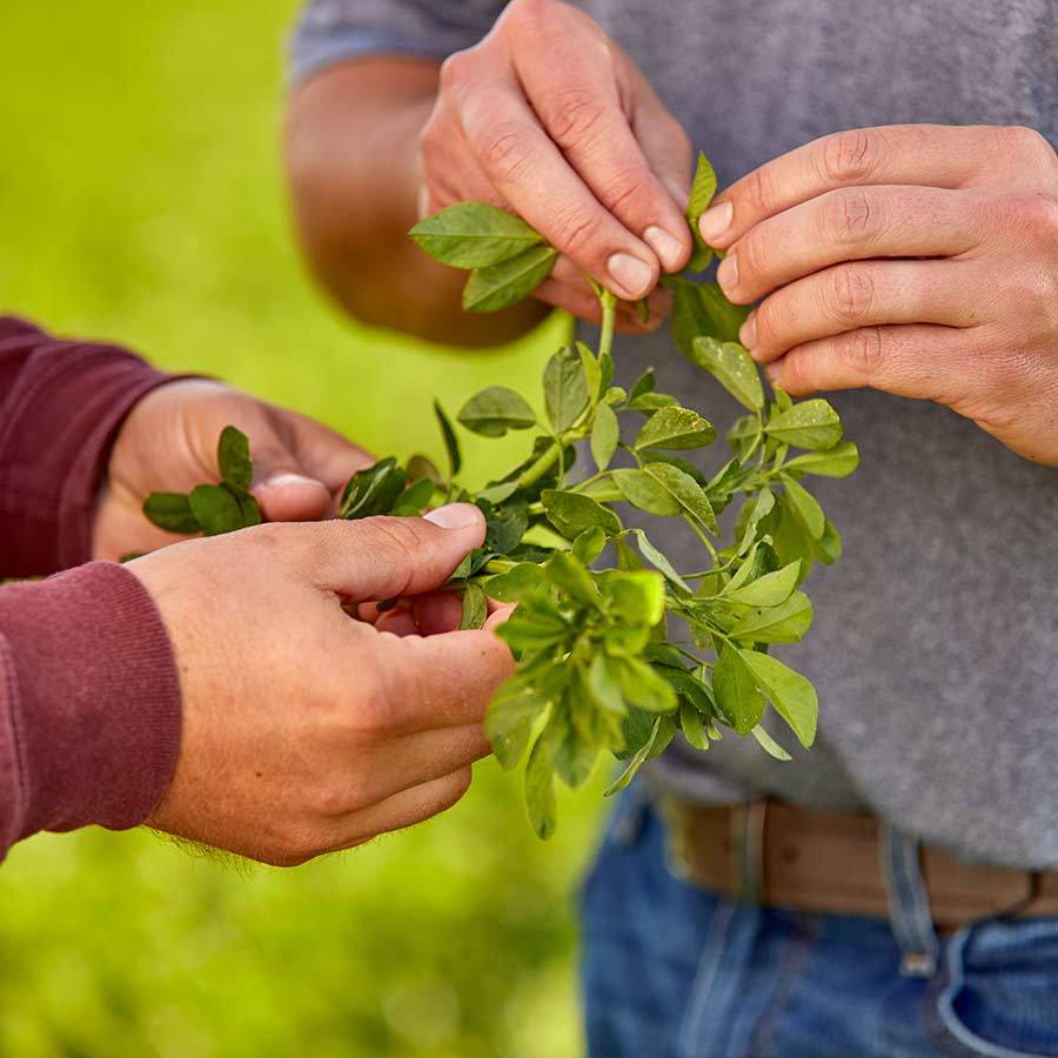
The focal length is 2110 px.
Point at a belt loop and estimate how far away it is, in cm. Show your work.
Position in the image: (908, 903)
Edge pixels: (888, 823), (923, 976)
Apparent size = √((923 - 888)² + (976 - 823)²) = 157 px
Actual size ≈ 5.8 cm
Distance = focal length · actual size / apparent size = 2110 · 5.8 / 157 = 77.9 cm
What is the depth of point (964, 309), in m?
0.617
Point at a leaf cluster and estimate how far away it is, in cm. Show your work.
Position in the image: (580, 543)
Edge pixels: (491, 208), (703, 749)
Apparent size = √((703 - 491)² + (749 - 208)²) = 581 px
Actual size ≈ 17.7 cm
Distance = focal length · actual size / apparent size = 2110 · 17.7 / 581 = 64.3 cm
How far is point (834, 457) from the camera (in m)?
0.660
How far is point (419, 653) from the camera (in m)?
0.608
